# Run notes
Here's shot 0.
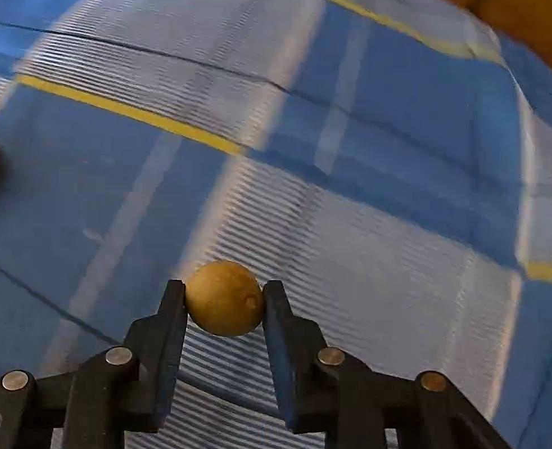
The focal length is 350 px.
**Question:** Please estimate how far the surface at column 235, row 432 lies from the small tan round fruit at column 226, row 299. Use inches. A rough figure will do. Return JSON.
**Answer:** {"result_in": 3}

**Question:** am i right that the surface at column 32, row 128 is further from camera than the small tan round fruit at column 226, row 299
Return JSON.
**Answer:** {"result": true}

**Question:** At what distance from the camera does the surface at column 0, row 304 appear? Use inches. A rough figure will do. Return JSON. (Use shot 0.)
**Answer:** {"result_in": 5}

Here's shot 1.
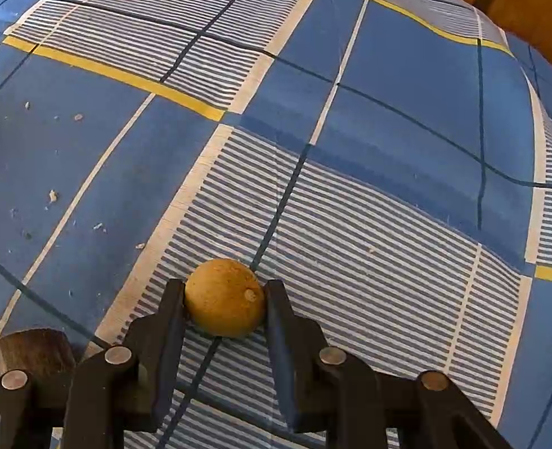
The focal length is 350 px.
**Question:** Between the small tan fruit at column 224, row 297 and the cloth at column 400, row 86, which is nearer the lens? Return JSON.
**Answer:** {"result": "small tan fruit"}

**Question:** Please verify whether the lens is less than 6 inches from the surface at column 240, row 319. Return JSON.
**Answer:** {"result": true}

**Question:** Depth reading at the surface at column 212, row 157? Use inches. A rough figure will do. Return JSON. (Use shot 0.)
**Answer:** {"result_in": 7}

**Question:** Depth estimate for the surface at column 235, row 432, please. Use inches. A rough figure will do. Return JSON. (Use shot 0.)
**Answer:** {"result_in": 5}

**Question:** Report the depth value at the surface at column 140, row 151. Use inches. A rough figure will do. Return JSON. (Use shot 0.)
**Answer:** {"result_in": 6}

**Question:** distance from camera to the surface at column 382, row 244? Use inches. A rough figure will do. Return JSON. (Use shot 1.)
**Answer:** {"result_in": 6}

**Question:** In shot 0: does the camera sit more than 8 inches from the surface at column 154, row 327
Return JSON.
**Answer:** {"result": false}

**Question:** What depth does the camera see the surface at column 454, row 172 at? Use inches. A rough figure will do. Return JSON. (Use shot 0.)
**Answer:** {"result_in": 7}

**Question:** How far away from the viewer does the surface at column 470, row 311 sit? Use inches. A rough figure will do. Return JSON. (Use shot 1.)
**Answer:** {"result_in": 5}

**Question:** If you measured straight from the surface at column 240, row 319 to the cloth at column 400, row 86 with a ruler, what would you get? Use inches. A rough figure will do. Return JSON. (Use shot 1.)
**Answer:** {"result_in": 6}

